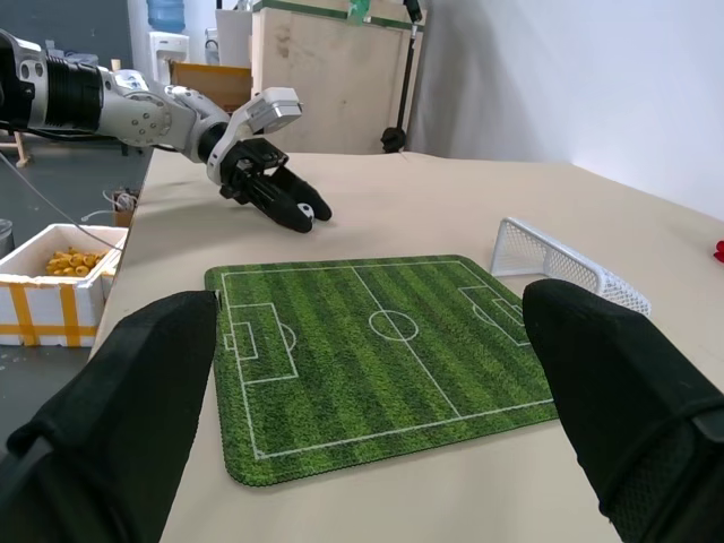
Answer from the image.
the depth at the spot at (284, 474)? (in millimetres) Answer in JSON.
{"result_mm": 188}
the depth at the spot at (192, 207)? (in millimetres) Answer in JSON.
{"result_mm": 459}
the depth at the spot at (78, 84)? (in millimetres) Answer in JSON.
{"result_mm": 371}
